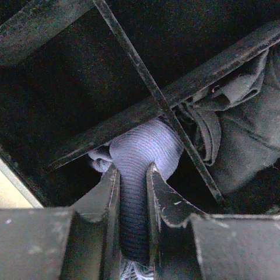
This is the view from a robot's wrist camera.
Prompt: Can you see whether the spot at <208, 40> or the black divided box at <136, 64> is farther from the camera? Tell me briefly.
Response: It would be the spot at <208, 40>.

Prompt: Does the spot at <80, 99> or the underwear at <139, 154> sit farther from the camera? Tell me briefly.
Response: The more distant is the spot at <80, 99>.

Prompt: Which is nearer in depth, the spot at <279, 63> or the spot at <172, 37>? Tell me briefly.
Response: the spot at <279, 63>

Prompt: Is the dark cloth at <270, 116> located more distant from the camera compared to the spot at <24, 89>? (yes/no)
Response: no

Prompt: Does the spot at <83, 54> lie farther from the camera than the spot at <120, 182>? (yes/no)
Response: yes

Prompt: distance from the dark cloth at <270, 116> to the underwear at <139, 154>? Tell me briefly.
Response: Looks like 73 mm.

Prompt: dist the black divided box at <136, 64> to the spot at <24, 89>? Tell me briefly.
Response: They're about 100 mm apart.

